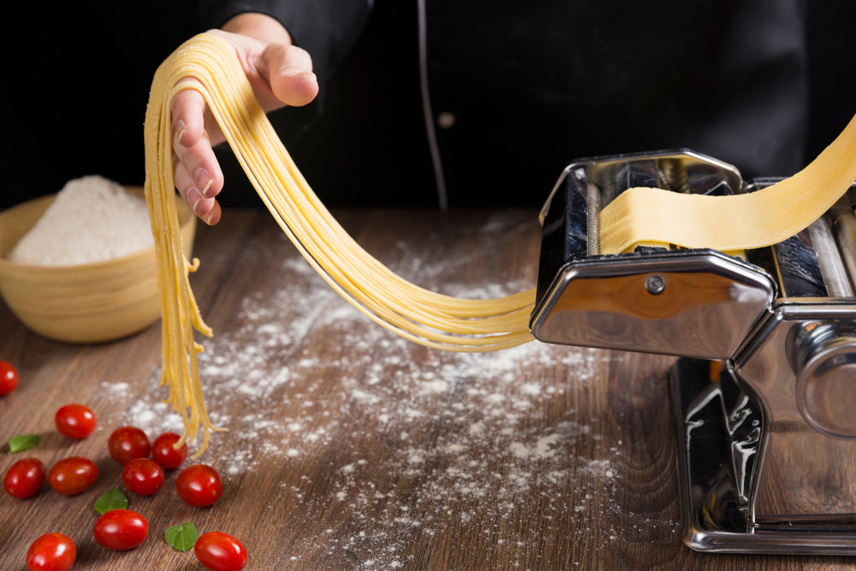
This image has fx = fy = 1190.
In reality, the cherry tomato at (121, 530) is 2.4 centimeters wide.
Measured point to point, the white flour in bowl at (86, 226) and the cherry tomato at (121, 530) are 27.1 centimeters apart.
Comparing how far the cherry tomato at (121, 530) and the white flour in bowl at (86, 226) are from the camera, the nearer is the cherry tomato.
